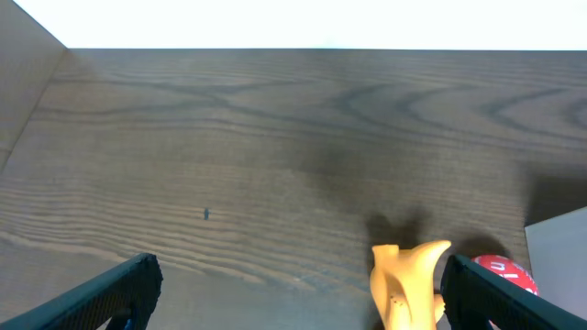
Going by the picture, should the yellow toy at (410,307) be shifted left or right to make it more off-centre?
right
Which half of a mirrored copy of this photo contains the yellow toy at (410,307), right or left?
left
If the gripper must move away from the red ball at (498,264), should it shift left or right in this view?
left
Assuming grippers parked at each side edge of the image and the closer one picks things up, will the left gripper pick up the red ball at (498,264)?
no
